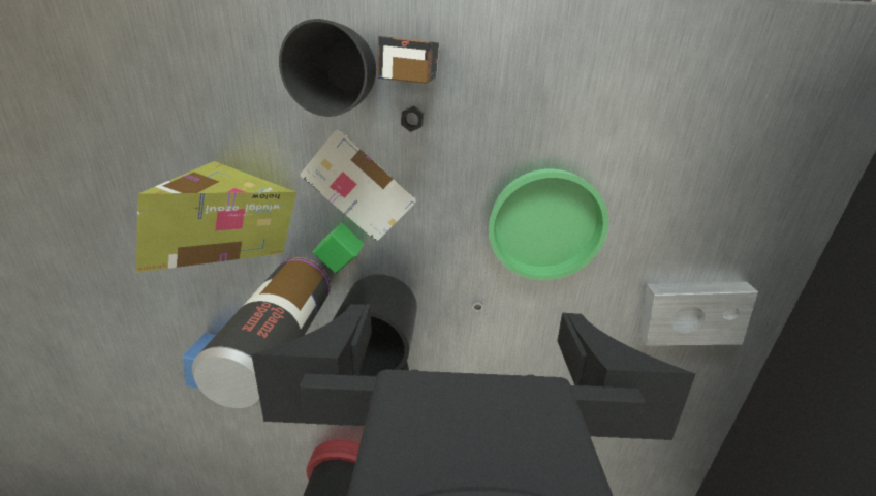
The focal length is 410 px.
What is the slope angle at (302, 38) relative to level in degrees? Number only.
86
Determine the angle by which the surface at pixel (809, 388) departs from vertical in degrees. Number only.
0
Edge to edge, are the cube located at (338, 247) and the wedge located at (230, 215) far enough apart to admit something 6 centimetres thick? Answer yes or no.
No
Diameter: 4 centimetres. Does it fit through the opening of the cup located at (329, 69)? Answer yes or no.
Yes
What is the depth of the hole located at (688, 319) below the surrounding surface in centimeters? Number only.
1
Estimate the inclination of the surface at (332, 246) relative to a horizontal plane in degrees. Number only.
1
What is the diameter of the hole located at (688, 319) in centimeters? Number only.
3
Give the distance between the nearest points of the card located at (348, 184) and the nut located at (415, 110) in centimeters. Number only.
4
